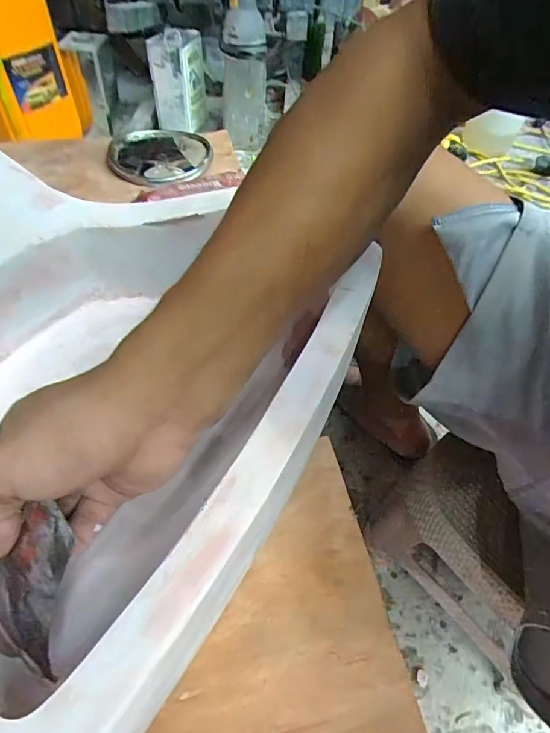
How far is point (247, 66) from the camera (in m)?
1.153
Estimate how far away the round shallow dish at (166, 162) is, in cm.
65.5
